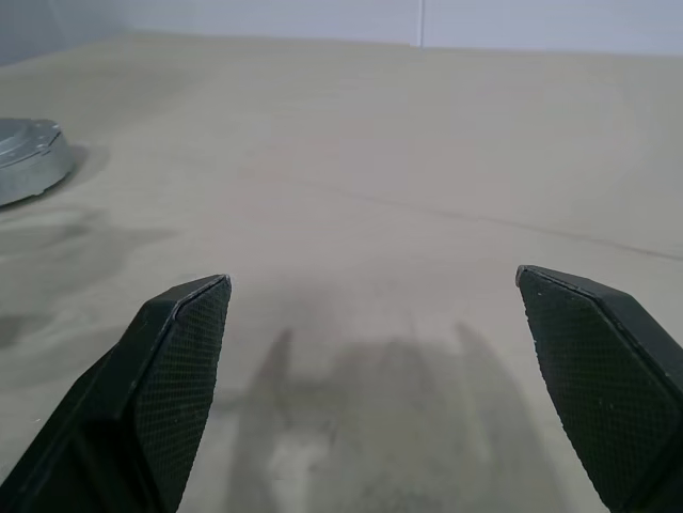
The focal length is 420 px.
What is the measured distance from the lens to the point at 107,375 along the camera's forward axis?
6.2 centimetres

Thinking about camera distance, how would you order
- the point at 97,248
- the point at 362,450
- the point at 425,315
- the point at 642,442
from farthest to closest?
the point at 97,248, the point at 425,315, the point at 362,450, the point at 642,442

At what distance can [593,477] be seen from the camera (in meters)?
0.073

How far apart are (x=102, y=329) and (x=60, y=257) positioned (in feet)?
0.275

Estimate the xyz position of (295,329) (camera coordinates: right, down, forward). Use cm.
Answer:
(-1.9, 3.5, 19.9)

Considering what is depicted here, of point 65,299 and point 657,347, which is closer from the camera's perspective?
point 657,347

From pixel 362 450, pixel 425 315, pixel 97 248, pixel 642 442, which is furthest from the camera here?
pixel 97 248

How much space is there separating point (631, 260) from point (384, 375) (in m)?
0.154

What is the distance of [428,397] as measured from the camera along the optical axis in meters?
0.169

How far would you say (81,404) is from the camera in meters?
0.058

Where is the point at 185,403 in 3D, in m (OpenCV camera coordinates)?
(-0.027, 0.026, 0.074)

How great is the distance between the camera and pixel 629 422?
0.210ft

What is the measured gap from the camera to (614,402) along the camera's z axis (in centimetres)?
6.7

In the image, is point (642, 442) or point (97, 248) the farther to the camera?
point (97, 248)

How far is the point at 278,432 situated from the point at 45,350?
5.15 inches

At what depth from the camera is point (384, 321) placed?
0.201 metres

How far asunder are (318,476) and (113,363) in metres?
0.106

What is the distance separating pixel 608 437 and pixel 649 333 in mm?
18

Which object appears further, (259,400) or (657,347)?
(259,400)

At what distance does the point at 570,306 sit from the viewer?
0.080 meters

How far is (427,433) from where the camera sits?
6.15 inches

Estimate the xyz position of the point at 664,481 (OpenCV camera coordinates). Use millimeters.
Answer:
(47, 32, 60)

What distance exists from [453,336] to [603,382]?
4.84 inches
